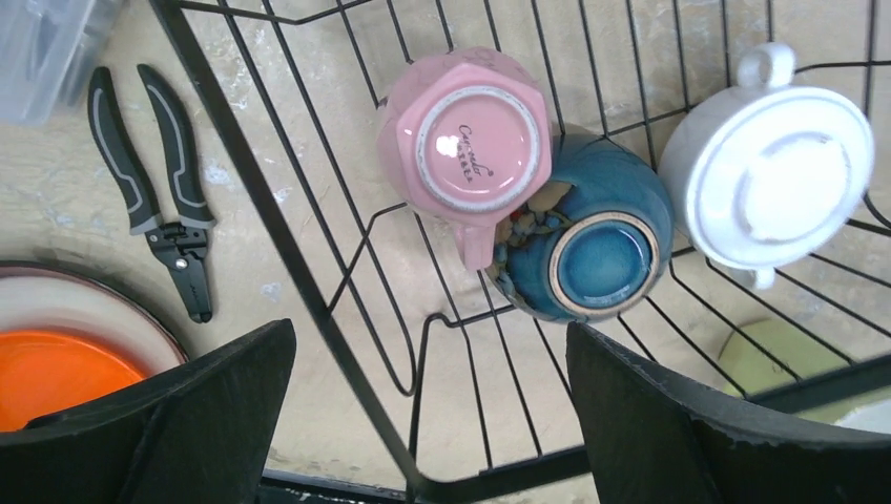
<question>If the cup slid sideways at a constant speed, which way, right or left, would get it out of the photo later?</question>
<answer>left</answer>
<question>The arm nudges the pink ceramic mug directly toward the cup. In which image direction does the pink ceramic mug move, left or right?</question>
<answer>right</answer>
